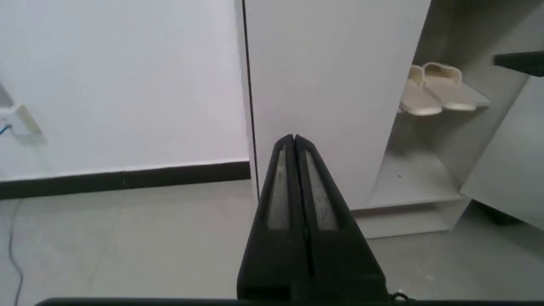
(1) What's the range from the camera to the point at <325, 20>? Answer in a sentence.
Solution: Measured from the camera, the point at <325, 20> is 0.331 metres away.
(2) I'm checking: the point at <423, 244> further than 1.4 metres from the camera? (yes/no)
Solution: no
(3) Work out whether the point at <204, 118> or the point at <370, 47> is the more distant one. Answer in a sentence.
Solution: In this photo, of the point at <204, 118> and the point at <370, 47>, the more distant one is the point at <204, 118>.
(4) Find the distance between the point at <140, 39> and the camera. Answer in a sentence.
Solution: The camera sees the point at <140, 39> at a depth of 0.545 metres.
(5) Compute the depth of the point at <92, 41> in camera coordinates. Answer in a sentence.
Solution: The estimated depth of the point at <92, 41> from the camera is 0.539 metres.
